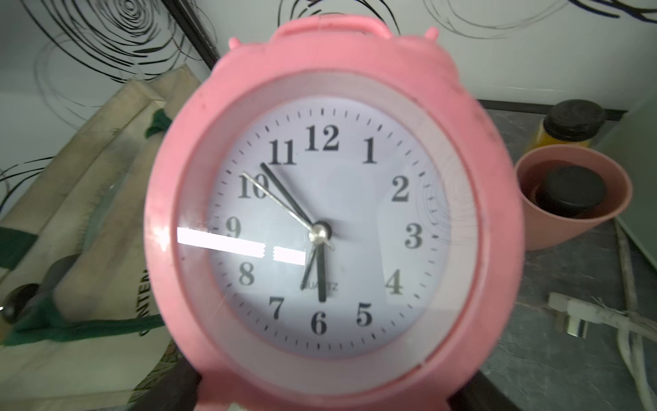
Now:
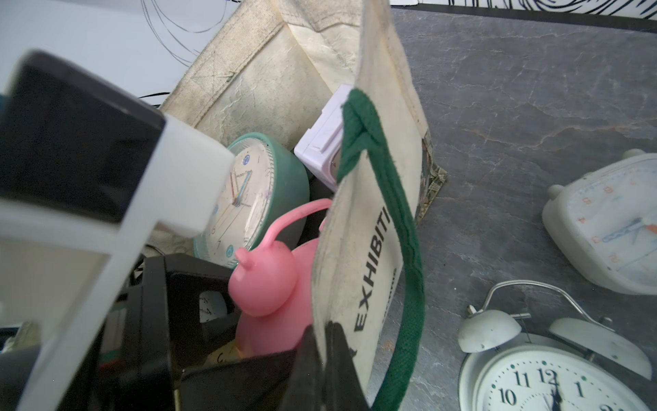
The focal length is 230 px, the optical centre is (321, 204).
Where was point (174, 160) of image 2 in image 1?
moved
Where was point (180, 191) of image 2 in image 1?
moved
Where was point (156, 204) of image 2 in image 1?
moved
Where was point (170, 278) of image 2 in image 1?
moved
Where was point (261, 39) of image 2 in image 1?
[134, 109]
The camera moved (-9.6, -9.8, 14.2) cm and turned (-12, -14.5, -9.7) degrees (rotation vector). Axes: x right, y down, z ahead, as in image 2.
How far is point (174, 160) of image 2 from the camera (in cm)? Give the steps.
Match in image 1: it moved, so can't triangulate
Depth ≈ 6.2 cm
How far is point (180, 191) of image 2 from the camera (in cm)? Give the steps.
Match in image 1: it moved, so can't triangulate
Depth ≈ 6.4 cm
